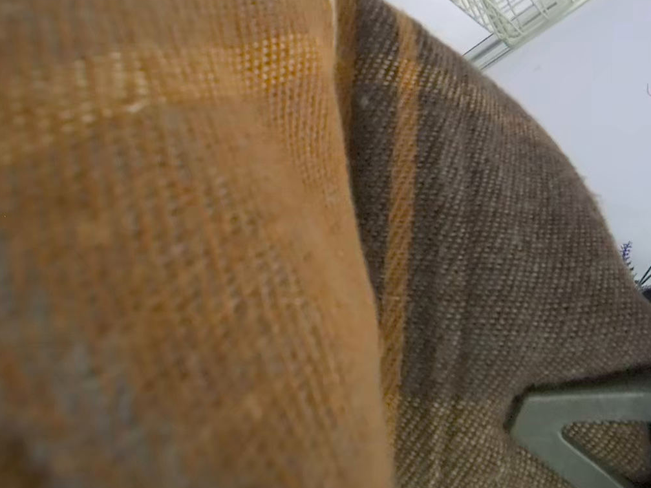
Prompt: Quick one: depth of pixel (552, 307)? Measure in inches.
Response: 5

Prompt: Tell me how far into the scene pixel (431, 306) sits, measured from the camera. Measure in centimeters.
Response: 13

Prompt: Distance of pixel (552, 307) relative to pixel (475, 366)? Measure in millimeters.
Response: 28

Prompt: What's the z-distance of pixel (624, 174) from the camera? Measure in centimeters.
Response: 59

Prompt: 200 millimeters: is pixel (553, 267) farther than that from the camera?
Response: no

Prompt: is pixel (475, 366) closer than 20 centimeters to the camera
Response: yes

